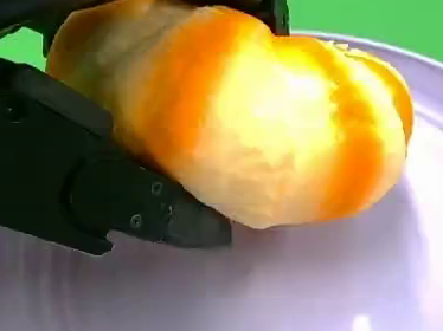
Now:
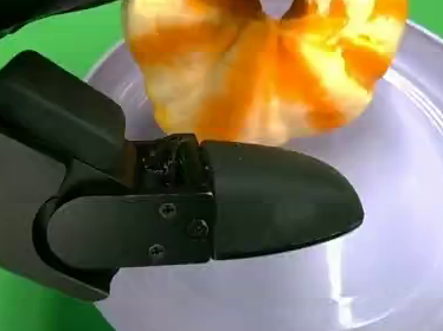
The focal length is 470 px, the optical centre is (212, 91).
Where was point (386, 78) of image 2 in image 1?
[421, 131]
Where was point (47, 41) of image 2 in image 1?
hidden
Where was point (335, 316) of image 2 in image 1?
out of view
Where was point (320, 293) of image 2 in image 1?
out of view
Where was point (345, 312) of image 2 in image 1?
out of view
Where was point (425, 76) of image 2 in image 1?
out of view
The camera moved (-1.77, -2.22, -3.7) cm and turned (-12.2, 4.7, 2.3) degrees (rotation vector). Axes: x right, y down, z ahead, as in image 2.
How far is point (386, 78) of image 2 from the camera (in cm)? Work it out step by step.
In image 1: (421, 131)
Lens distortion: small
Corrected for the turn = (421, 131) rotated by (12.2, -4.7, -2.3) degrees = (377, 23)
Disparity in y = 23 − 78 = -55 px
Pixels from centre = 23 − 91 = -68 px
Depth = (focal length × move down − pixels from centre × move ahead) / disparity = (470 × (-2.22) − (-68) × (-3.7)) / (-55) = (-1043.4 − 251.6) / (-55) = -1295 / (-55) = 23.5 cm
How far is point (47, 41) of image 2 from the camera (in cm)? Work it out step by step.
In image 1: hidden, so can't triangulate
Estimated depth ≈ 27.7 cm
